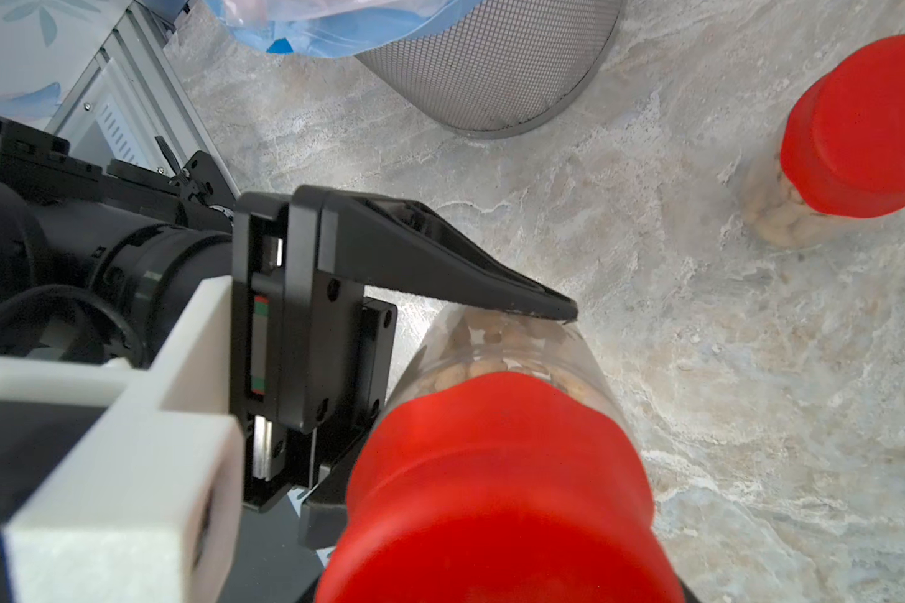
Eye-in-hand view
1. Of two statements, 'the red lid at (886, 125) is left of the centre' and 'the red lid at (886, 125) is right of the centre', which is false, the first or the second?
the first
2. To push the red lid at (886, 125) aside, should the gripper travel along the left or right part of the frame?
right
